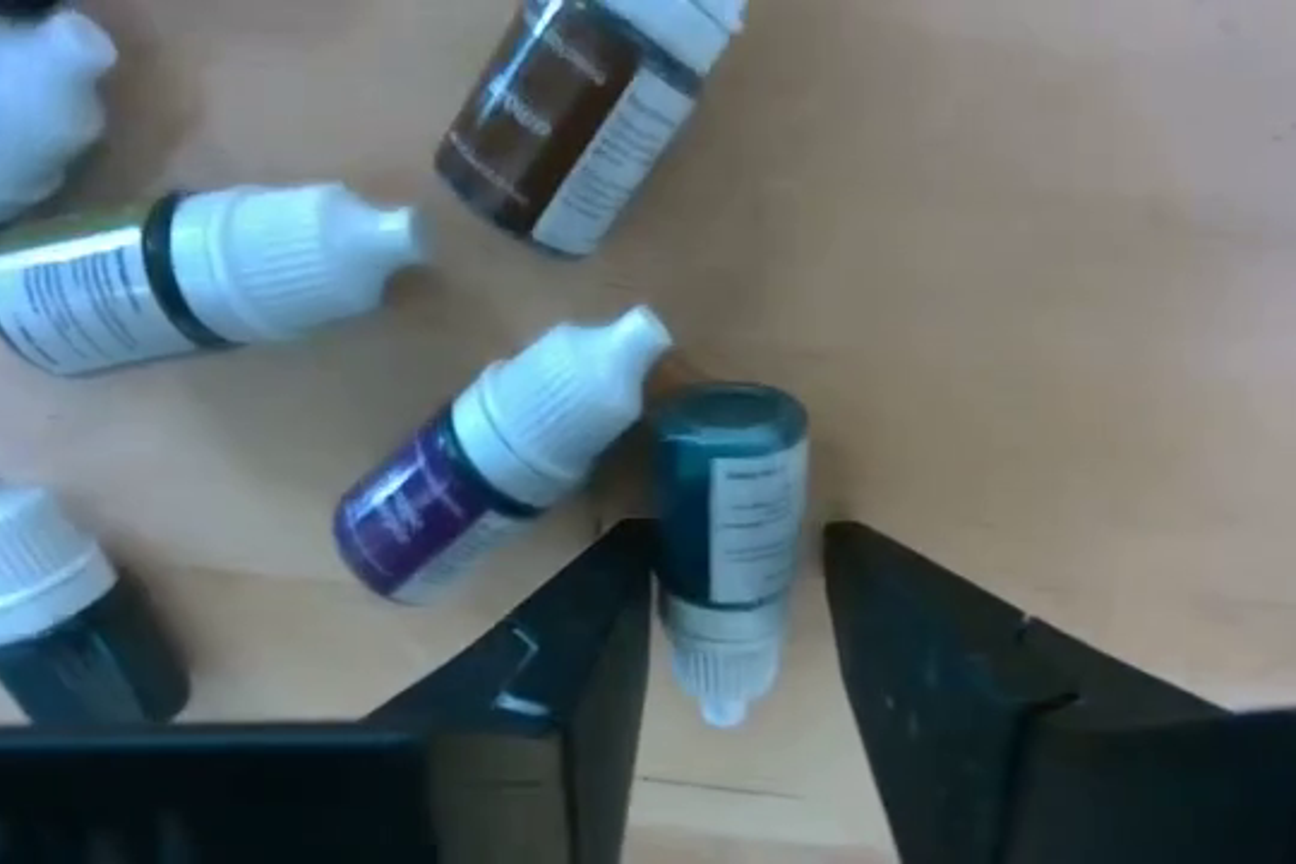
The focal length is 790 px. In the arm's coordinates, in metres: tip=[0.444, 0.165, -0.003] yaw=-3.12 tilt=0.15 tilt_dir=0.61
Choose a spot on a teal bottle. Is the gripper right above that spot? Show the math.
Teal bottle: at (730, 490)
Where the gripper would land: (758, 563)
Error right in the image ≈ -0.004 m
Error up in the image ≈ 0.020 m
Image right, in the arm's axes = (cos(yaw), sin(yaw)) = (cos(-3.12), sin(-3.12)) = (-1.000, -0.022)
Image up, in the arm's axes = (-sin(yaw), cos(yaw)) = (0.022, -1.000)
Move = error right * image right + error up * image up = -0.004 * (-1.000, -0.022) + 0.020 * (0.022, -1.000) = (0.004, -0.020) m
Target = tip + move = (0.444, 0.165) + (0.004, -0.020) = (0.448, 0.145) m
Length of the move = sqrt(0.004^2 + (-0.020)^2) = 0.02040 m
Lined up (within 0.02 m)? 0.02040 >= 0.02, so no
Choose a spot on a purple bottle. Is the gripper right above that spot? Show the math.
Purple bottle: at (459, 469)
Where the gripper would land: (758, 563)
Error right in the image ≈ -0.034 m
Error up in the image ≈ 0.022 m
Image right, in the arm's axes = (cos(yaw), sin(yaw)) = (cos(-3.12), sin(-3.12)) = (-1.000, -0.022)
Image up, in the arm's axes = (-sin(yaw), cos(yaw)) = (0.022, -1.000)
Move = error right * image right + error up * image up = -0.034 * (-1.000, -0.022) + 0.022 * (0.022, -1.000) = (0.034, -0.021) m
Target = tip + move = (0.444, 0.165) + (0.034, -0.021) = (0.478, 0.144) m
Length of the move = sqrt(0.034^2 + (-0.021)^2) = 0.040 m
Lined up (within 0.02 m)? 0.040 >= 0.02, so no
